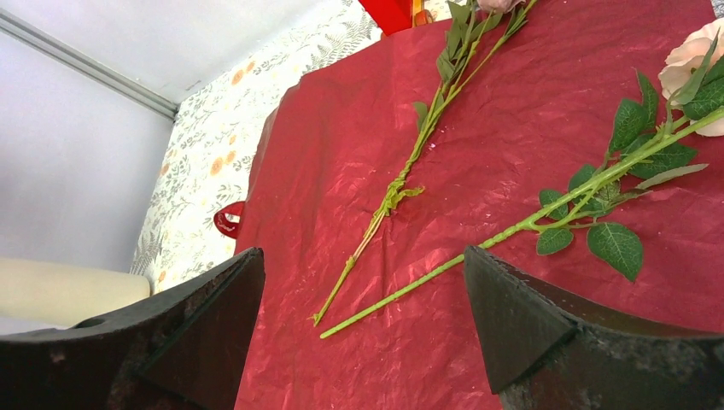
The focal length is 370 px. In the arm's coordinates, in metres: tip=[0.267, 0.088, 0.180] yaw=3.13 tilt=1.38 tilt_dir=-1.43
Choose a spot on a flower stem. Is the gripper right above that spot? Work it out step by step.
Flower stem: pixel (616, 171)
Where the gripper would land: (506, 315)
Error right in the image ≈ 0.093 m
Error up in the image ≈ 0.079 m
Image right, in the arm's axes = (cos(yaw), sin(yaw)) = (cos(3.13), sin(3.13)) = (-1.000, 0.012)
Image up, in the arm's axes = (-sin(yaw), cos(yaw)) = (-0.012, -1.000)
Move = error right × image right + error up × image up = 0.093 × (-1.000, 0.012) + 0.079 × (-0.012, -1.000) = (-0.094, -0.078) m
Target = tip + move = (0.267, 0.088) + (-0.094, -0.078) = (0.173, 0.010) m
Length of the move = √((-0.094)² + (-0.078)²) = 0.122 m
Lined up (within 0.02 m)? 0.122 ≥ 0.02, so no
